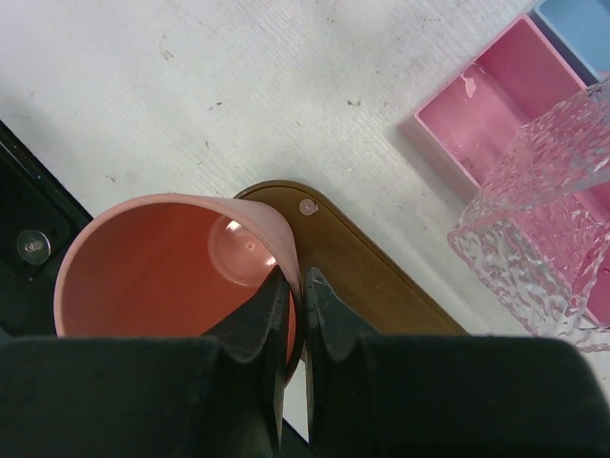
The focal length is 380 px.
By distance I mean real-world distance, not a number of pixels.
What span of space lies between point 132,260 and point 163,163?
0.152 meters

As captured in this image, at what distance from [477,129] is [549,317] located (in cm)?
13.8

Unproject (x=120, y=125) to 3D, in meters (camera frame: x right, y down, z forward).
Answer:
(-0.145, -0.081, 0.295)

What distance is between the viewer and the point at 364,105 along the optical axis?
27.3 cm

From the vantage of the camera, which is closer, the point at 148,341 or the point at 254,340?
the point at 148,341

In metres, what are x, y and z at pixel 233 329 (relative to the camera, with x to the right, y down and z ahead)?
(-0.016, 0.023, 0.083)

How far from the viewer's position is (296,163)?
0.285 metres

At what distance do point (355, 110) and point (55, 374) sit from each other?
26.9 cm

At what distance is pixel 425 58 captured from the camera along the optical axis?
0.263 m

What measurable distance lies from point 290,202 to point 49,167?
0.209 metres

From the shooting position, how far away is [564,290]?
7.80 inches

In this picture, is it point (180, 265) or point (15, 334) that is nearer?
point (180, 265)

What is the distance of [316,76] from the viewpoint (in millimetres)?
273

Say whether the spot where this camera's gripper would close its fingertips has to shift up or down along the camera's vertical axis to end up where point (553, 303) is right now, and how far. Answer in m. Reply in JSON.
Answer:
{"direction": "down", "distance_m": 0.021}

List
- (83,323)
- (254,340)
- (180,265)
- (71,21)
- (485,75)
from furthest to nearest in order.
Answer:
(71,21), (485,75), (180,265), (83,323), (254,340)

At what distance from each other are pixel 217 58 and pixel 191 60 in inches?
0.82

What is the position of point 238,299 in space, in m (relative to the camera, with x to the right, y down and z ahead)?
(-0.037, 0.041, 0.217)

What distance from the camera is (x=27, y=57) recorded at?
11.60 inches

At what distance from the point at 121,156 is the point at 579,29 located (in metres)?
0.341

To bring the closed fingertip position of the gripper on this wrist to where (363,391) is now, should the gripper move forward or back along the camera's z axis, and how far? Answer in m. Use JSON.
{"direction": "back", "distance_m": 0.113}

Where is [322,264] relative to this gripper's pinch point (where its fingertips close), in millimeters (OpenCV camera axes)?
(17, 8, 121)

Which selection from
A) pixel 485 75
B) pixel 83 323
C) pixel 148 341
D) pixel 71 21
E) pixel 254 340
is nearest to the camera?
pixel 148 341

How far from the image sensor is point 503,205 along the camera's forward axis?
6.15 inches

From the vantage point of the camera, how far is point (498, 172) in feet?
0.638

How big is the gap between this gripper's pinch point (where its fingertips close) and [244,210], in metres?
0.032

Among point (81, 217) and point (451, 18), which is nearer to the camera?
point (451, 18)

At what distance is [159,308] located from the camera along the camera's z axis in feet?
0.585
